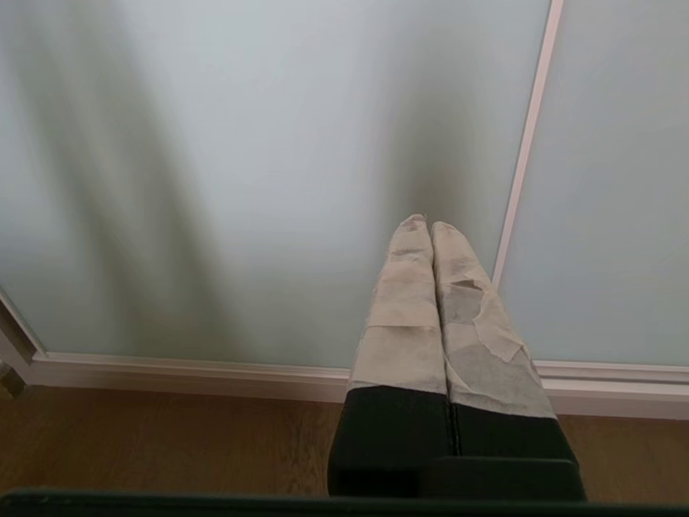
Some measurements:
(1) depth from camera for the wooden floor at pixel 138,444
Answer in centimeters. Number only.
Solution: 83.9
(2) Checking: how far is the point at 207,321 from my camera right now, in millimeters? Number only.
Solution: 783
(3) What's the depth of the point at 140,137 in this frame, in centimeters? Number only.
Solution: 57.0
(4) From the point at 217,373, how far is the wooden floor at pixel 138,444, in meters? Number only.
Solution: 0.180
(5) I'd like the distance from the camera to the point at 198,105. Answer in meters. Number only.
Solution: 0.533
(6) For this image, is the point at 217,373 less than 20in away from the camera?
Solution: no
